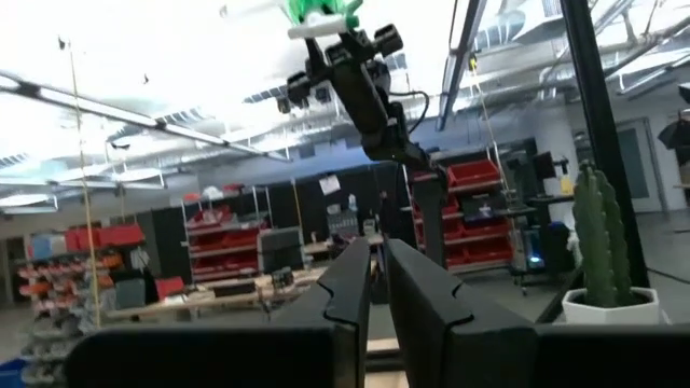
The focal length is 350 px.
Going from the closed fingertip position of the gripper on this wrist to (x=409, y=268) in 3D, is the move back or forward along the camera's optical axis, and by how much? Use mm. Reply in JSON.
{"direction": "back", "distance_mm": 27}

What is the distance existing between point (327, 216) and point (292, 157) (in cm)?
103.7

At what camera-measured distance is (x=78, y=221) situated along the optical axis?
4.609 m

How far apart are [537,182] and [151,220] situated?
5566 millimetres

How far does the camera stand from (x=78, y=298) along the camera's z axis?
2585 millimetres

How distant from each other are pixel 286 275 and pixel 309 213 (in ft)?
9.740

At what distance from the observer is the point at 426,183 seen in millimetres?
812

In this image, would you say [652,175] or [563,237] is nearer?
[563,237]

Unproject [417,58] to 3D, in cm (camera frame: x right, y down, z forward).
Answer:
(80.1, -158.8, 399.0)

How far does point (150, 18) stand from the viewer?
2.834 meters

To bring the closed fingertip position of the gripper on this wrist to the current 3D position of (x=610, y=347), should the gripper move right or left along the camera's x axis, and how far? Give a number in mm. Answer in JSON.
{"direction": "right", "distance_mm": 17}

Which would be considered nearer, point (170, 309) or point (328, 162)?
point (170, 309)

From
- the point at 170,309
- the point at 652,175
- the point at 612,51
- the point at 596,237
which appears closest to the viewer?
the point at 596,237

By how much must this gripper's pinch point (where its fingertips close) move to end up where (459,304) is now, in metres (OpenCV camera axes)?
(0.011, 0.001, -0.045)

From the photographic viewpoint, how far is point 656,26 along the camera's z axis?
12.331 ft

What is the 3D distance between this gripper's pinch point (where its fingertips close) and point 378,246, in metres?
4.804

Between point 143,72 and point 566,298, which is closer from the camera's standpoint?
point 566,298

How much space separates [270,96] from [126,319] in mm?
2968

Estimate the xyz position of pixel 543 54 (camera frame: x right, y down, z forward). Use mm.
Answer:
(2579, -1880, 4552)

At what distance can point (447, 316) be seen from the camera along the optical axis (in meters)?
0.061

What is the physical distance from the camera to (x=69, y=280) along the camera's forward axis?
2656mm

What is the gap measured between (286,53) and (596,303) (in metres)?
3.683

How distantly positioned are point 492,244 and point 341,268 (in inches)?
190.72

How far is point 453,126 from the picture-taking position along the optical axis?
5124 millimetres

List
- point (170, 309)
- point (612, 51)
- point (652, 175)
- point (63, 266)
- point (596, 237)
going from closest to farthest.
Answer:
point (596, 237)
point (170, 309)
point (63, 266)
point (612, 51)
point (652, 175)

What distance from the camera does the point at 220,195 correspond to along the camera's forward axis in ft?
17.788

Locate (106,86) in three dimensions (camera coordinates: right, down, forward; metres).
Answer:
(-2.460, -1.124, 3.515)
